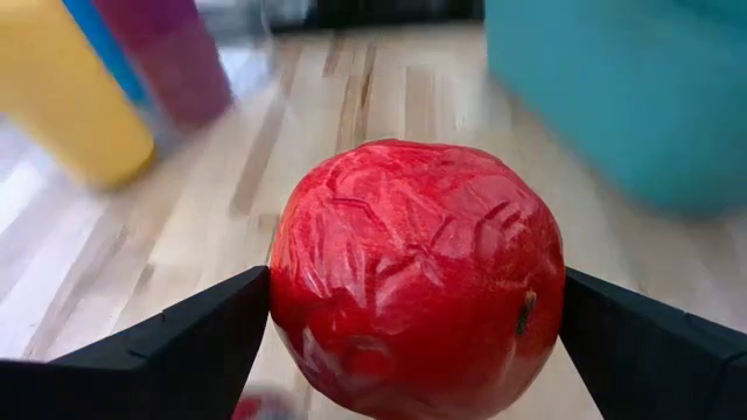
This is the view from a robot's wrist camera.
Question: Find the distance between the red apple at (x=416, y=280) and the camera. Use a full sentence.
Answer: From the viewpoint of this photo, the red apple at (x=416, y=280) is 7.6 centimetres away.

